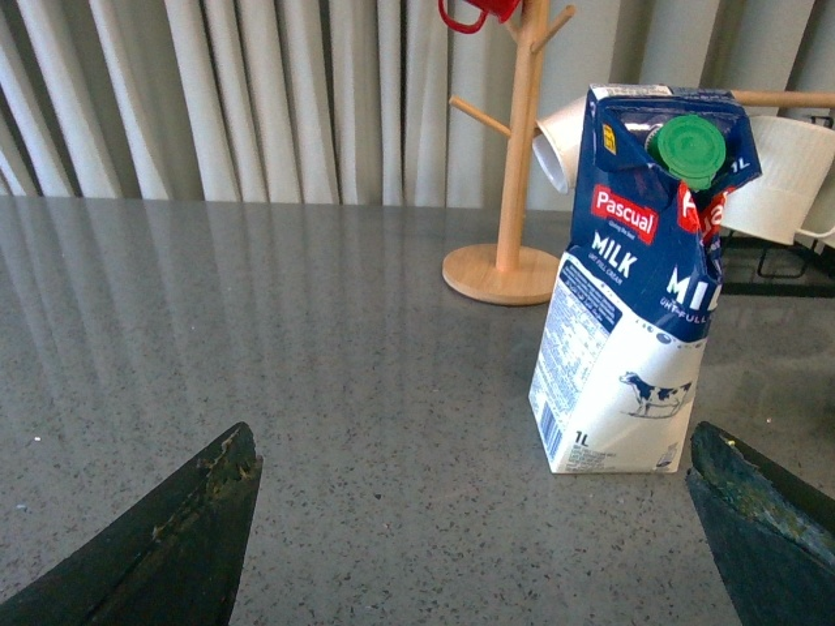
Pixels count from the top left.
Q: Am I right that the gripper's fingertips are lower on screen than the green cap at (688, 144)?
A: yes
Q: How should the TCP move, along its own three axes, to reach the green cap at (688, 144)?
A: 4.2 in right / 1.0 in up / 5.9 in forward
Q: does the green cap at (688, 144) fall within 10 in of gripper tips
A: yes
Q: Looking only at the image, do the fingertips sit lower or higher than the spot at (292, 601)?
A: higher
